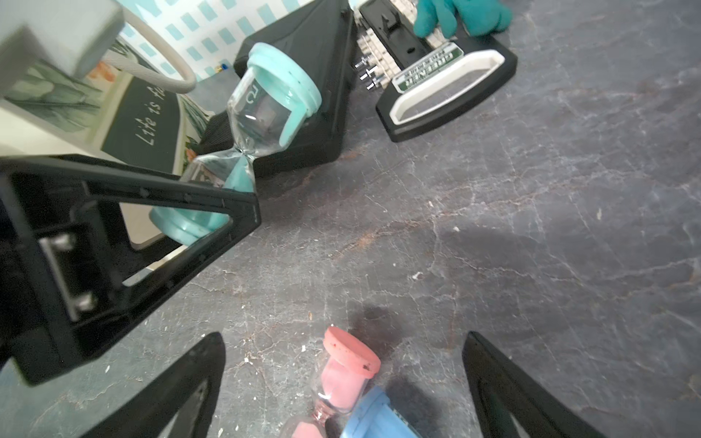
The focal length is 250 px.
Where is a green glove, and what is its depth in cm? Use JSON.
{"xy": [485, 15], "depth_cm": 24.5}
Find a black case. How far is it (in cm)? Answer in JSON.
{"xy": [315, 34], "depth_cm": 30.2}
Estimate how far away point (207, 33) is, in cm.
55.2
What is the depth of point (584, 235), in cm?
16.0
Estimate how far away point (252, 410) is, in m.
0.211
